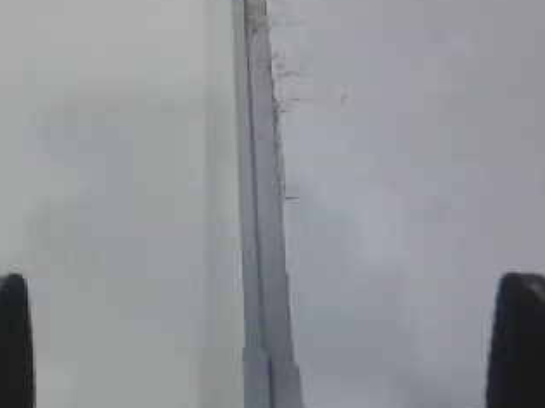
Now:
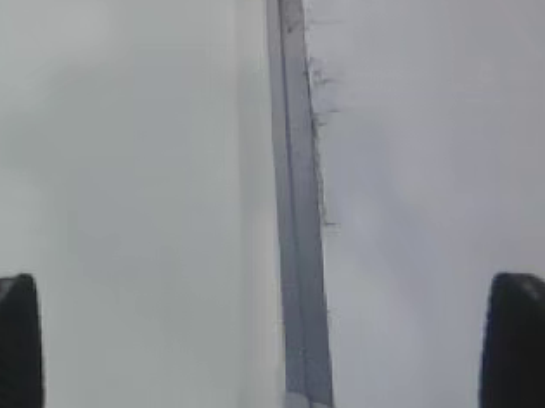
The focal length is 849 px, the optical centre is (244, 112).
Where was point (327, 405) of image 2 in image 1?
[287, 362]
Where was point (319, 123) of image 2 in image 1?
[281, 110]
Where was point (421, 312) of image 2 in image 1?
[378, 274]
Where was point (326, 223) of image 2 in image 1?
[286, 198]
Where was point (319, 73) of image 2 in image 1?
[281, 67]
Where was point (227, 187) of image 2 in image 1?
[193, 169]
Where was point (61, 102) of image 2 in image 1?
[35, 97]
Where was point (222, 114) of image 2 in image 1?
[189, 105]
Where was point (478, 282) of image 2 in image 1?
[433, 247]
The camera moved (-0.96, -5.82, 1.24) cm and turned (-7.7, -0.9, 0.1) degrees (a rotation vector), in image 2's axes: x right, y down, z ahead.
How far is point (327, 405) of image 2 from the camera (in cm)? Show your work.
Match in image 1: (287, 362)
Lens distortion: small
Without the rotation = (287, 362) rotated by (7.7, 0.9, -0.1) degrees = (299, 242)
Disparity in y = 242 - 405 = -163 px
Pixels from centre = 242 - 112 = 130 px
Depth = (focal length × move down - pixels from centre × move ahead) / disparity = (849 × (-5.82) - 130 × 1.24) / (-163) = (-4941.18 - 161.2) / (-163) = -5102.38 / (-163) = 31.3 cm
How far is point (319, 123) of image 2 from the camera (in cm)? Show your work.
Match in image 1: (281, 110)
Lens distortion: small
Without the rotation = (281, 110) rotated by (7.7, 0.9, -0.1) degrees = (295, -5)
Disparity in y = -5 - 123 = -128 px
Pixels from centre = -5 - 112 = -117 px
Depth = (focal length × move down - pixels from centre × move ahead) / disparity = (849 × (-5.82) - (-117) × 1.24) / (-128) = (-4941.18 - (-145.08)) / (-128) = -4796.1 / (-128) = 37.5 cm
